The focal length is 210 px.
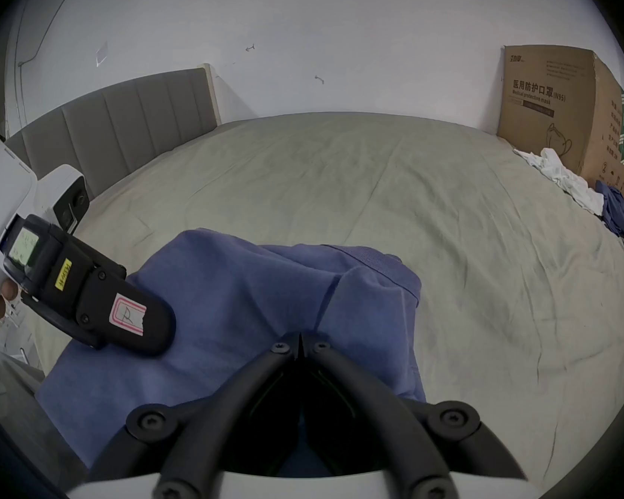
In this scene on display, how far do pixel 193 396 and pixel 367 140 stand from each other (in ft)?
1.81

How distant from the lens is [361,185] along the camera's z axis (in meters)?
0.28

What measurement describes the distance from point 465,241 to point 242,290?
0.22 m

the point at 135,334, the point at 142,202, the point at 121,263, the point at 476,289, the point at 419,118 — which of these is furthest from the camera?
the point at 419,118

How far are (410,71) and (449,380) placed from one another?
1070 mm

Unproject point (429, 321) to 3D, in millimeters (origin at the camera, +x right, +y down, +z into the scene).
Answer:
(85, 52, 135)

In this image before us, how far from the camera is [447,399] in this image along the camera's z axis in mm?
93

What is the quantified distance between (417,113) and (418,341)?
3.363ft

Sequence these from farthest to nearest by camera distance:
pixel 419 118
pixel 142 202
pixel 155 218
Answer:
pixel 419 118
pixel 142 202
pixel 155 218

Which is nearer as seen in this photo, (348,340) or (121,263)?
(348,340)

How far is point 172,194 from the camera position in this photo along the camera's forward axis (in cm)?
31.2

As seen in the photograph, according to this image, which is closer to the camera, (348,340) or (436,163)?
(348,340)

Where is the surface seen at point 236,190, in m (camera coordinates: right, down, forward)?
(-0.111, -0.087, 0.294)

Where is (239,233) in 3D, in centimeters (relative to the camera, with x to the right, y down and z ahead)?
(-7.6, -1.6, 21.6)

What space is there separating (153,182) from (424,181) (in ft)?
1.77

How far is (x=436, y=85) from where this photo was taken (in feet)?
2.13

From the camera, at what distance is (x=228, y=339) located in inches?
4.50

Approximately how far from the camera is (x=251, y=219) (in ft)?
0.77

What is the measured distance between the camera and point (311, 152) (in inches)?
15.79

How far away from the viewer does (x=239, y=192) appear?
11.32 inches

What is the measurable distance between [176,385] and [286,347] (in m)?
0.08

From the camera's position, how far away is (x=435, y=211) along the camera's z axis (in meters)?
0.23

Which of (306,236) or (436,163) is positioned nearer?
(306,236)
